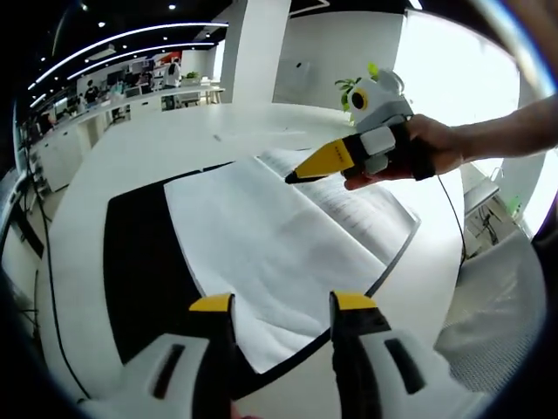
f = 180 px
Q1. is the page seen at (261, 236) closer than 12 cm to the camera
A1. no

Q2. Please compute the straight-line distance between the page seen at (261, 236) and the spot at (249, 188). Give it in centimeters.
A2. roughly 9.3 cm

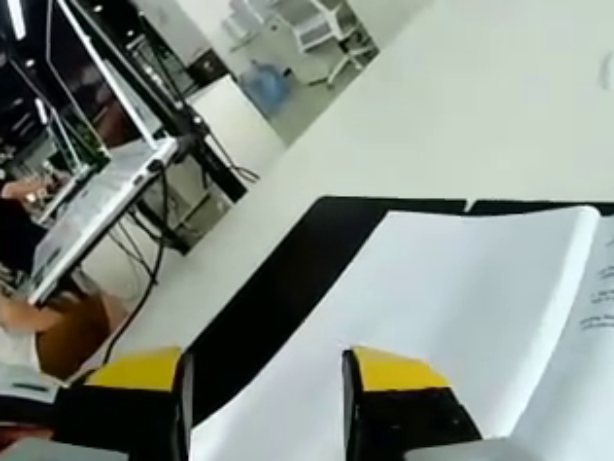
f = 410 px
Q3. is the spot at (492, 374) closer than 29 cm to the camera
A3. yes

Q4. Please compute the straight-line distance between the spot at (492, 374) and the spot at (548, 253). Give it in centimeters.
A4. roughly 7.3 cm

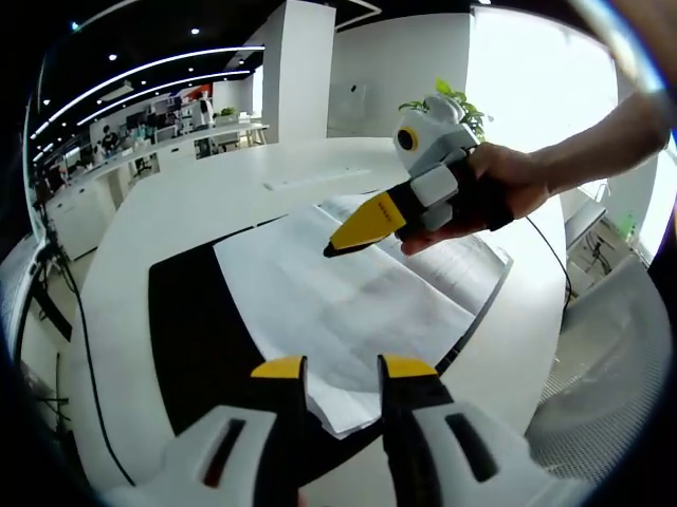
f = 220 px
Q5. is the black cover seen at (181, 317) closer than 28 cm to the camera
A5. yes

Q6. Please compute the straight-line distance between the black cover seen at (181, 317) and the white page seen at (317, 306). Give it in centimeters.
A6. roughly 15.1 cm

